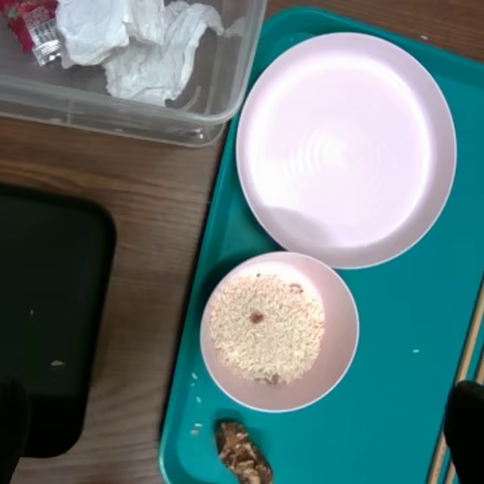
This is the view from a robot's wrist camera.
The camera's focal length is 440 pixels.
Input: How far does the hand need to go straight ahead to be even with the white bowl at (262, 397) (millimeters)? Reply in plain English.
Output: Looks like 180 mm.
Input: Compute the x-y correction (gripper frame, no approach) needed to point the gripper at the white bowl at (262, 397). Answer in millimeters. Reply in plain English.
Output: It's 18 mm to the right and 183 mm down.
